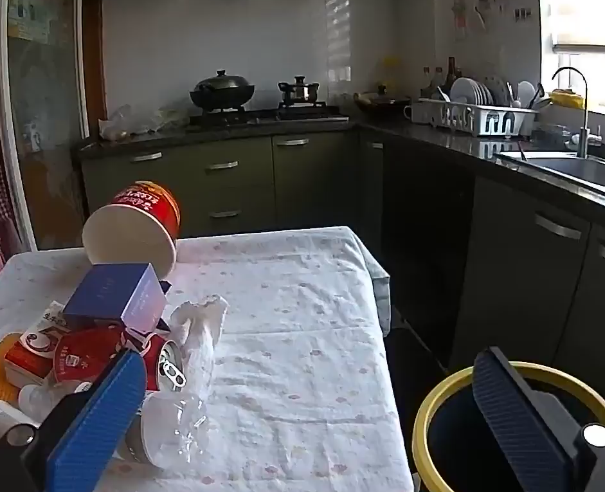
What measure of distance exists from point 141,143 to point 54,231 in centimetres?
54.4

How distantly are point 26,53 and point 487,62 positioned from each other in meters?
1.88

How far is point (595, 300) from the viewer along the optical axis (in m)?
0.59

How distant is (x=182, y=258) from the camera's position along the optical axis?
0.60 meters

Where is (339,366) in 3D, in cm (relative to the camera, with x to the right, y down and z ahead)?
(3.6, 11.8, 37.3)

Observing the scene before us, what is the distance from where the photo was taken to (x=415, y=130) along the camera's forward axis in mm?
1409

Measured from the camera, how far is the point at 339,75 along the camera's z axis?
212.1 cm

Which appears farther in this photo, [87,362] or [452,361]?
[452,361]

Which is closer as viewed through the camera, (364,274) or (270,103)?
(364,274)

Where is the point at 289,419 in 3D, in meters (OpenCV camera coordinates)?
(-0.011, 0.146, 0.313)

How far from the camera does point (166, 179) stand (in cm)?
166.0

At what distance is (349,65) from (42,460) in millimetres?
2345

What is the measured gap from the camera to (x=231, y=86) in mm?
1733

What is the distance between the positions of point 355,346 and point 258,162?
1.42 m

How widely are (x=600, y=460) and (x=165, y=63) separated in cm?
227.3

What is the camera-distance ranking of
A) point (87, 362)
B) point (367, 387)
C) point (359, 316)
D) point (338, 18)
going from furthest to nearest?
point (338, 18) > point (359, 316) > point (367, 387) > point (87, 362)

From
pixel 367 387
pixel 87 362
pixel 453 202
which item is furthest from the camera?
pixel 453 202

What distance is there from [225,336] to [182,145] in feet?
4.55

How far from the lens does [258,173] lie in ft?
5.68

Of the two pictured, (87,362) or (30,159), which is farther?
(30,159)

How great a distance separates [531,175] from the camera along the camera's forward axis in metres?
0.75

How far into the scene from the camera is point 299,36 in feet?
6.56

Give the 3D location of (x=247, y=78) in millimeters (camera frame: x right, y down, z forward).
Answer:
(-303, -922, 2026)
